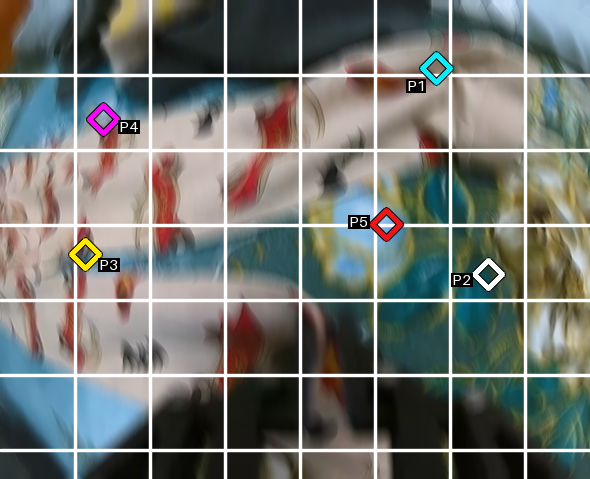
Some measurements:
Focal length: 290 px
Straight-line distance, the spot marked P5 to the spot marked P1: 10.7 cm.
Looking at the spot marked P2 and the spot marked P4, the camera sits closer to the spot marked P2.
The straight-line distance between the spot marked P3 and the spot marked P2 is 32.5 cm.
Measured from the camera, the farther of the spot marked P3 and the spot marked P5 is the spot marked P3.
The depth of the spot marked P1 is 14.0 cm.
